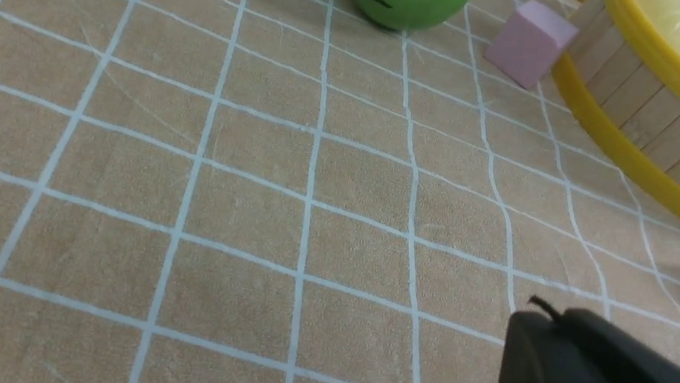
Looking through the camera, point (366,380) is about 241 millimeters away.
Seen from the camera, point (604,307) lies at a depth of 320 millimeters.
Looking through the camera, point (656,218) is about 397 millimeters away.
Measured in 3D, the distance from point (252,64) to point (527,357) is 244 millimeters.
